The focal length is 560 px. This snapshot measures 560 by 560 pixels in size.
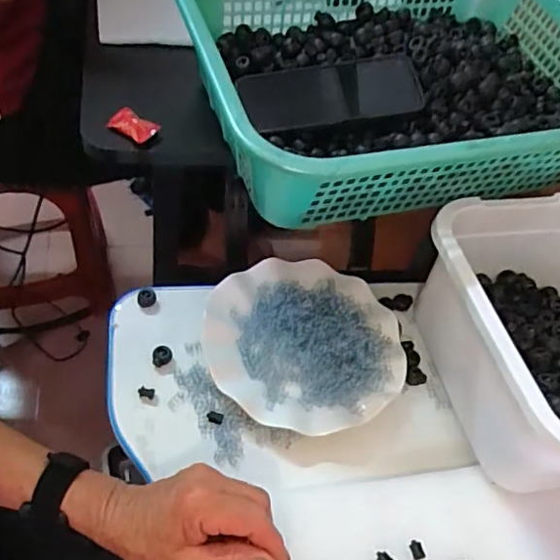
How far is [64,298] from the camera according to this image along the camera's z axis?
1.195 m

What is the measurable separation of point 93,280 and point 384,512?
90.5cm

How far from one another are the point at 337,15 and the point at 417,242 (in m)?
0.284

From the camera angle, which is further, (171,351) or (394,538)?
(171,351)

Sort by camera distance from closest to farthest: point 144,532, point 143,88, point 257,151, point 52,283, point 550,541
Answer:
point 144,532 → point 257,151 → point 550,541 → point 143,88 → point 52,283

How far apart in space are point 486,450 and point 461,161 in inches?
9.22

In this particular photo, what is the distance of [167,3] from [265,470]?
708 mm

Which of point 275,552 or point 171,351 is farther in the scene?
point 171,351

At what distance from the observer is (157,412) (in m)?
0.477

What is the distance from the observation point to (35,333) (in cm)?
120.4

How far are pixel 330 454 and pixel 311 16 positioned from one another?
1.487 feet

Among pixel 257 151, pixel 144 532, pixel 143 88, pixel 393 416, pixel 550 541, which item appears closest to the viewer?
pixel 144 532

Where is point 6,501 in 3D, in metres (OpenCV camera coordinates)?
(-0.199, 0.161, 0.380)

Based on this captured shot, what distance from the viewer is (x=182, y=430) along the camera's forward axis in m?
0.467

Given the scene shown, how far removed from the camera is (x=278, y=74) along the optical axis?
1.856 ft

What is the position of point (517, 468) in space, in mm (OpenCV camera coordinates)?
(188, 151, 450)

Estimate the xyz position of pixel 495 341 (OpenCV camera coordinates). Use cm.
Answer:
(16.2, 4.8, 43.9)

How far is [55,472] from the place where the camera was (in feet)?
1.256

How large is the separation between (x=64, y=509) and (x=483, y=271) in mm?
448

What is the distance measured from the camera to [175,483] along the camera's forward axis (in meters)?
0.375

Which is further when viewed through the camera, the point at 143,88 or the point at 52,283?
the point at 52,283

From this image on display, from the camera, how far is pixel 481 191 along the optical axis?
1.744 ft

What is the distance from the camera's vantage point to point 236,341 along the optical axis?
0.525 meters
